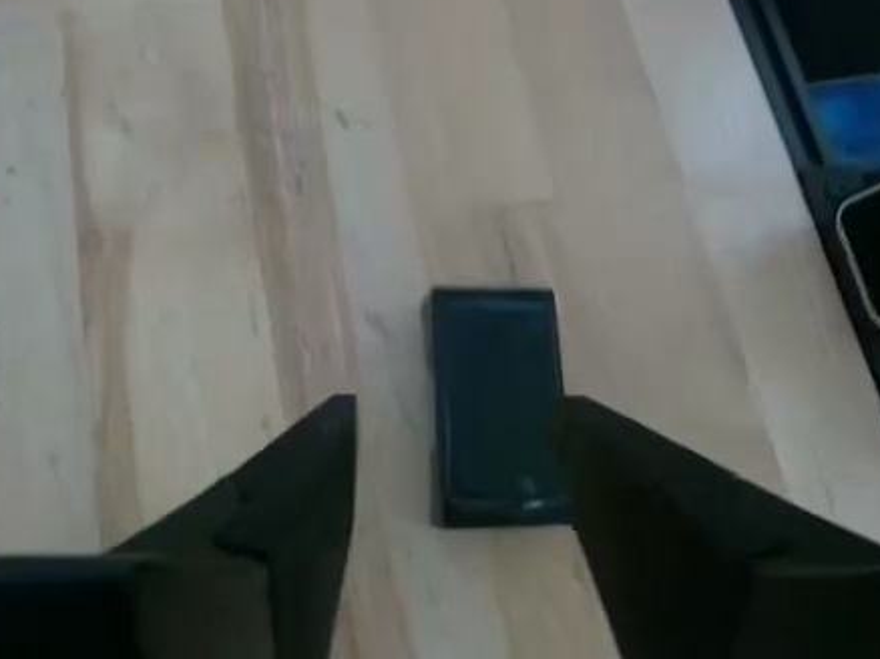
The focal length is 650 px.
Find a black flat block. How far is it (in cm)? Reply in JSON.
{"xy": [497, 408], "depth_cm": 16.6}
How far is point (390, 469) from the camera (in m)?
0.174
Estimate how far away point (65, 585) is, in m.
0.035
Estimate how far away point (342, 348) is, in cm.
18.1
